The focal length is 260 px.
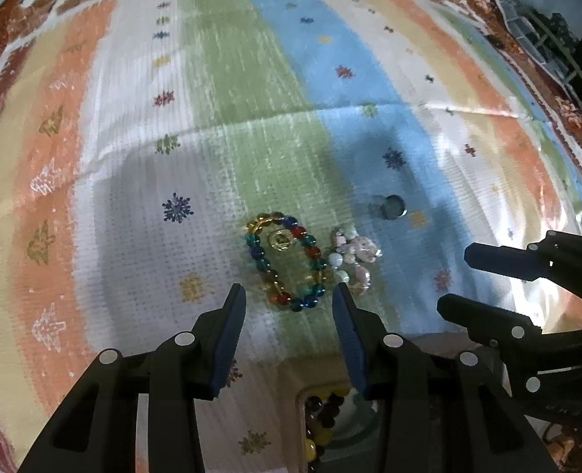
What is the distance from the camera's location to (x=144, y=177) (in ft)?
0.580

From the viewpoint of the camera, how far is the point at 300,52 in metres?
0.242

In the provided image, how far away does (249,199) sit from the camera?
0.627ft

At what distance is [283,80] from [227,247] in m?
0.172

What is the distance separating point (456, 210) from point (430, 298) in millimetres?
94

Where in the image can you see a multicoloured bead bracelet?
(284, 259)

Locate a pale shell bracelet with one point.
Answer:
[351,254]

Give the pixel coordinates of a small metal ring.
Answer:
(393, 205)

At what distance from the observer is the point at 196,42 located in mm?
224

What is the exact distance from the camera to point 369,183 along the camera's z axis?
21.3cm

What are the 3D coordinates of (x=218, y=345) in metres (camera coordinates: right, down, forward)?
(-0.024, 0.036, 0.080)

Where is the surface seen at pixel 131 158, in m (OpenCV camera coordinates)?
(-0.129, -0.062, 0.179)

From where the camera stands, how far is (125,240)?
162 millimetres

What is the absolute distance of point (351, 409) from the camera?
15.9 cm

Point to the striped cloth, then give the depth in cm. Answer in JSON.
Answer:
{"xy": [242, 73], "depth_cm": 22.0}

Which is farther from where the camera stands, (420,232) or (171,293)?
(420,232)

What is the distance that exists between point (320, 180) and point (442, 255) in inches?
5.05

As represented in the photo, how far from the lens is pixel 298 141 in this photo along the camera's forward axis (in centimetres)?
21.1

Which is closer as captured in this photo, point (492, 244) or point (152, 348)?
point (152, 348)

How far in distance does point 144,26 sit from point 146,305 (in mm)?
344

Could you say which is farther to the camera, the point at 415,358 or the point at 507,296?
the point at 507,296

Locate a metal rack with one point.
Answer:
(548, 44)
